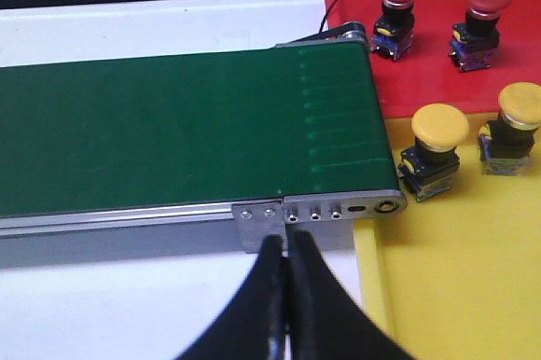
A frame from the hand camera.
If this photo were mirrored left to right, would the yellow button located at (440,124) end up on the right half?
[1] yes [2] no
2
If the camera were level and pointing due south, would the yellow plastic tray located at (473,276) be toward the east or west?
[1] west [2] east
1
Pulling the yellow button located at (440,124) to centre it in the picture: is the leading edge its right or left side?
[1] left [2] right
1
